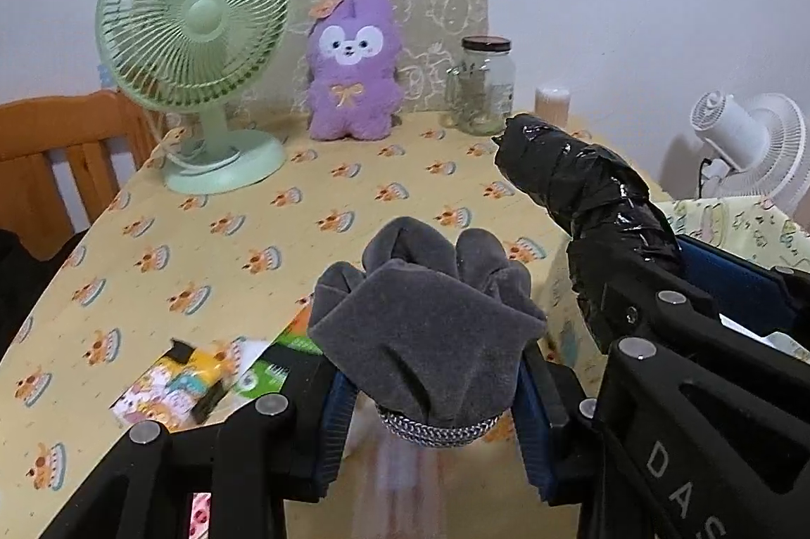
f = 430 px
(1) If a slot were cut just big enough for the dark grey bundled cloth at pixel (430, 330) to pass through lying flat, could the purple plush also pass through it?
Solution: No.
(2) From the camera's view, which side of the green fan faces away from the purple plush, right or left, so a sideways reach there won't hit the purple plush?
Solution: Left.
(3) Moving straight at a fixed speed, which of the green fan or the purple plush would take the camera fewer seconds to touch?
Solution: The green fan.
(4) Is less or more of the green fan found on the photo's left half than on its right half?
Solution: More.
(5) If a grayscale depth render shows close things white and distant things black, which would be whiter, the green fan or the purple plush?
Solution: The green fan.
